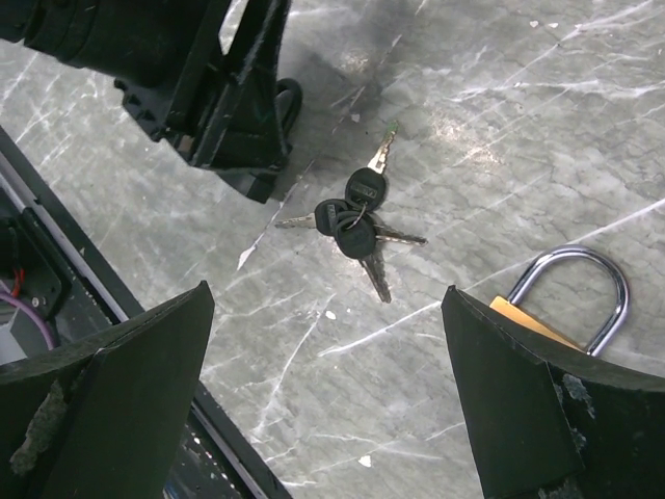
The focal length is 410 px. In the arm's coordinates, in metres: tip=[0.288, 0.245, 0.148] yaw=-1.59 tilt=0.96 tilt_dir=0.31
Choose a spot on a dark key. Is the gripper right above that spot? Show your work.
Dark key: pixel (366, 186)
Going straight down, the gripper lands at: (420, 277)
Error right in the image ≈ -0.035 m
Error up in the image ≈ 0.061 m
Image right, in the arm's axes = (cos(yaw), sin(yaw)) = (cos(-1.59), sin(-1.59)) = (-0.019, -1.000)
Image up, in the arm's axes = (-sin(yaw), cos(yaw)) = (1.000, -0.019)
Move = error right × image right + error up × image up = -0.035 × (-0.019, -1.000) + 0.061 × (1.000, -0.019) = (0.062, 0.034) m
Goal = tip + move = (0.288, 0.245) + (0.062, 0.034) = (0.350, 0.279) m
Distance to move = √(0.062² + 0.034²) = 0.071 m
Lined up (within 0.02 m)? 0.071 ≥ 0.02, so no
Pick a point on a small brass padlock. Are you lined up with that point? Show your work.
Small brass padlock: pixel (509, 306)
Going straight down, the gripper lands at: (420, 277)
Error right in the image ≈ 0.055 m
Error up in the image ≈ -0.015 m
Image right, in the arm's axes = (cos(yaw), sin(yaw)) = (cos(-1.59), sin(-1.59)) = (-0.019, -1.000)
Image up, in the arm's axes = (-sin(yaw), cos(yaw)) = (1.000, -0.019)
Move = error right × image right + error up × image up = 0.055 × (-0.019, -1.000) + (-0.015) × (1.000, -0.019) = (-0.016, -0.055) m
Goal = tip + move = (0.288, 0.245) + (-0.016, -0.055) = (0.272, 0.190) m
Distance to move = √((-0.016)² + (-0.055)²) = 0.057 m
Lined up (within 0.02 m)? 0.057 ≥ 0.02, so no
